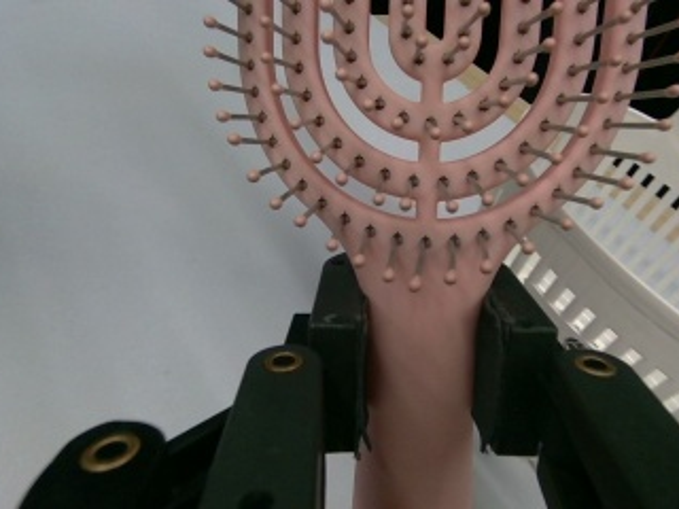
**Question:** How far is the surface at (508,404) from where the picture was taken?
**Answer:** About 72 millimeters

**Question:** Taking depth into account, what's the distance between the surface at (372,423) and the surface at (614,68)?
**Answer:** About 74 millimeters

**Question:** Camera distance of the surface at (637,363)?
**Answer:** About 124 millimeters

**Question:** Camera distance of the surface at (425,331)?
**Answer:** About 82 millimeters

